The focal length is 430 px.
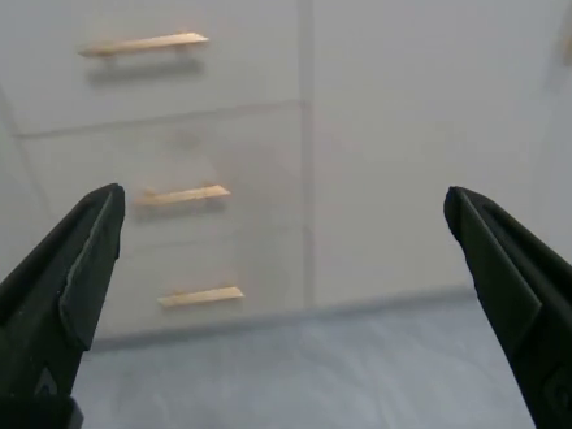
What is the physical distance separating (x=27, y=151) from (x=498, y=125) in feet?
2.32

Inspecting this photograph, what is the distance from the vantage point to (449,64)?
60.3 centimetres

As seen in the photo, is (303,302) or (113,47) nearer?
(113,47)

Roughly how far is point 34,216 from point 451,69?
66.2 centimetres

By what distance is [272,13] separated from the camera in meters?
0.52

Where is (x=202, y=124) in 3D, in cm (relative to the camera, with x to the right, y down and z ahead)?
(-12.0, -12.7, 59.0)

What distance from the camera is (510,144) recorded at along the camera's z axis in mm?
717

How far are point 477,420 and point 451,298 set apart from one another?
0.26m

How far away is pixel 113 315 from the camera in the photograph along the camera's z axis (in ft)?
2.65

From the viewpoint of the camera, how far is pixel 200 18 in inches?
19.84

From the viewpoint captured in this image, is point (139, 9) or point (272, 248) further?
point (272, 248)

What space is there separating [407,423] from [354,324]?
0.22 meters

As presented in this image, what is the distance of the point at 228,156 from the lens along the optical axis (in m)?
0.63

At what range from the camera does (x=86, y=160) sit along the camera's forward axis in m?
0.59

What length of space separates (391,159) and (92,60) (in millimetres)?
458

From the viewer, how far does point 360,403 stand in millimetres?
824

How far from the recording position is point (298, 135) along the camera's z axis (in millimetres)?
629

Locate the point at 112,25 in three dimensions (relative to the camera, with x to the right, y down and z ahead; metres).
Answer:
(-0.209, -0.227, 0.490)

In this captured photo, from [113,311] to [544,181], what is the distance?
832 mm

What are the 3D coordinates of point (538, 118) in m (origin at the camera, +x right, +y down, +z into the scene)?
(0.399, -0.152, 0.697)

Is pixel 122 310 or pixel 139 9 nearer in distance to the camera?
pixel 139 9
